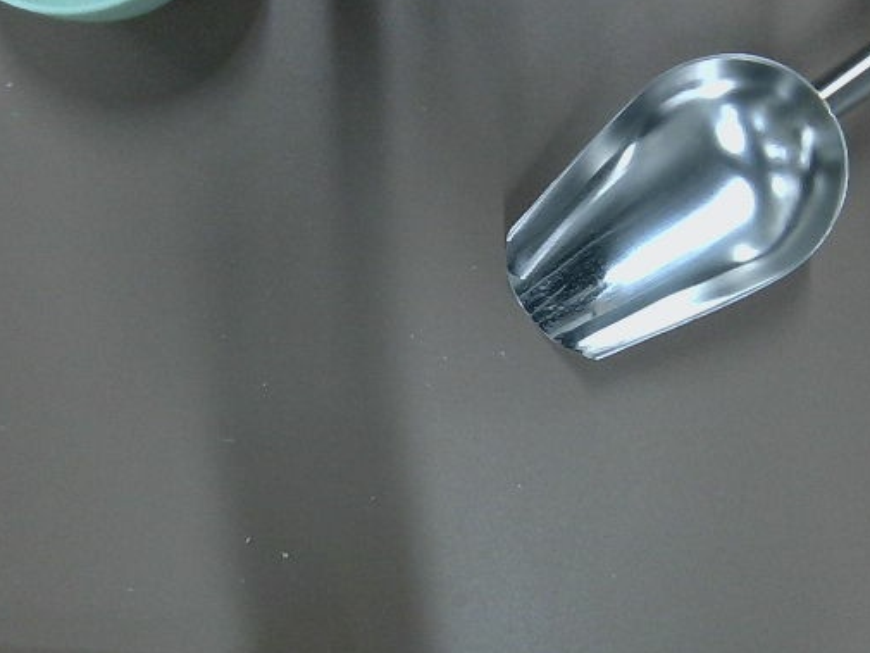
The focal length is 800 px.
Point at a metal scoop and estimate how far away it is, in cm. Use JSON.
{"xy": [710, 188], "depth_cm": 34.8}
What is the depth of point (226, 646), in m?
0.390
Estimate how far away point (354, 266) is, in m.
0.377
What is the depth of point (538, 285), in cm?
36.7
